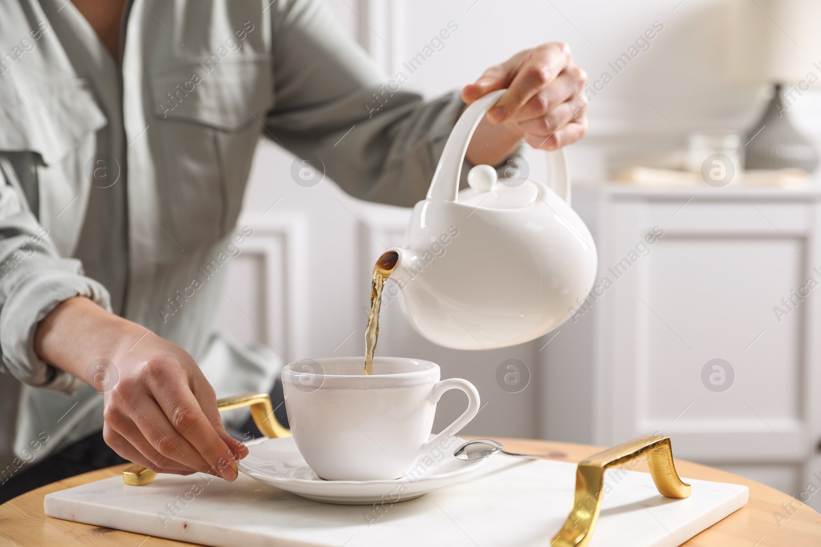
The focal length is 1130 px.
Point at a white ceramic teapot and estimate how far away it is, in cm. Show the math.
Position in the image: (491, 251)
Opposite edges: (481, 348), (503, 89)
Size in the image = sqrt((503 - 481)^2 + (348 - 89)^2) = 260 px
Physical size: about 17.2 cm
Distance from the camera = focal length * physical size / size in the image = 1130 * 17.2 / 260 = 74.8 cm
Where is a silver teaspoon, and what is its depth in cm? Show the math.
Position in the image: (491, 449)
Opposite edges: (454, 450), (566, 455)
Size in the image = sqrt((566 - 454)^2 + (455 - 450)^2) = 112 px
Physical size: about 7.9 cm
Distance from the camera = focal length * physical size / size in the image = 1130 * 7.9 / 112 = 79.7 cm
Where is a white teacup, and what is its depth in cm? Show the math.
Position in the image: (368, 414)
Opposite edges: (289, 419), (478, 409)
Size in the image = sqrt((478 - 289)^2 + (419 - 409)^2) = 189 px
Physical size: about 12.3 cm
Distance from the camera = focal length * physical size / size in the image = 1130 * 12.3 / 189 = 73.5 cm
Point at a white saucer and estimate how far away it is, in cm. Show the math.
Position in the image: (316, 489)
Opposite edges: (240, 469), (476, 469)
Size in the image = 476 - 240 = 236 px
Physical size: about 15.3 cm
Distance from the camera = focal length * physical size / size in the image = 1130 * 15.3 / 236 = 73.3 cm
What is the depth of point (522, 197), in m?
0.77
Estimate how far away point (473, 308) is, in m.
0.74
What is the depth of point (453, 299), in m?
0.74
